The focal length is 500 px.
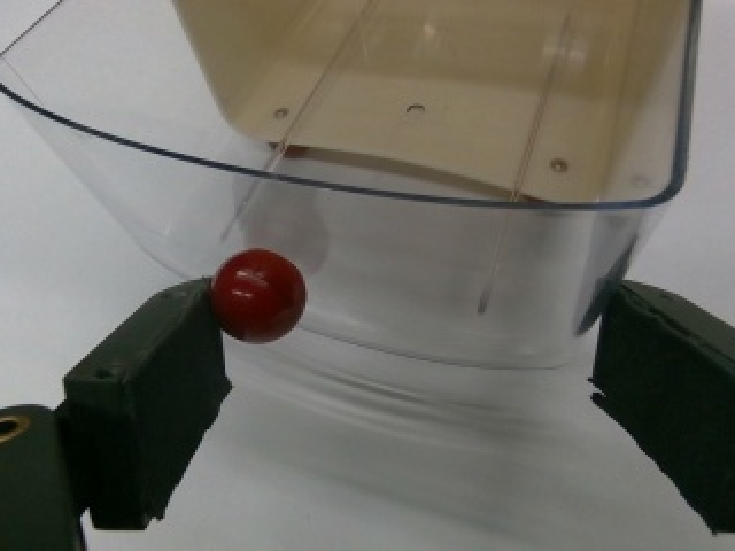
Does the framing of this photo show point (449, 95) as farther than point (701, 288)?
Yes

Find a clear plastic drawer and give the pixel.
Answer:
[366, 276]

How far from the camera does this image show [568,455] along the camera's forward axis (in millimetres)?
123

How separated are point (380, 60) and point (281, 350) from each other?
0.14 m

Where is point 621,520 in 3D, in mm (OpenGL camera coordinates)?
(59, -57, -115)

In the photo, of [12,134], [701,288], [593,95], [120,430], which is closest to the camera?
[120,430]

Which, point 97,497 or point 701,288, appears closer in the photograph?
point 97,497

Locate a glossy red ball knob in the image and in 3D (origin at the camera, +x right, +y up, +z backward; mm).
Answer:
(260, 297), at (-19, -4, -90)

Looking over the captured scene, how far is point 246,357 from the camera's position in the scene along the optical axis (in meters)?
0.15

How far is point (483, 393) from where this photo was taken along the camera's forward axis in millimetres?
134

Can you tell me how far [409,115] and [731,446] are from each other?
0.513 ft

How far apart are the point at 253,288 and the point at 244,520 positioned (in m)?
0.07

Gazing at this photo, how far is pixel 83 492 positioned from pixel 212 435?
0.239 ft

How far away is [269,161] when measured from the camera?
0.19m

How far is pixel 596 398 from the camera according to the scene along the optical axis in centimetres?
12.7

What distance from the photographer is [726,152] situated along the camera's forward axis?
0.556 ft

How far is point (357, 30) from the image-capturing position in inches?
8.93

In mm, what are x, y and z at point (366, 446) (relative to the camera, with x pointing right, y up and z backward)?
(0, -45, -130)

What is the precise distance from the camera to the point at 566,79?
0.637 feet
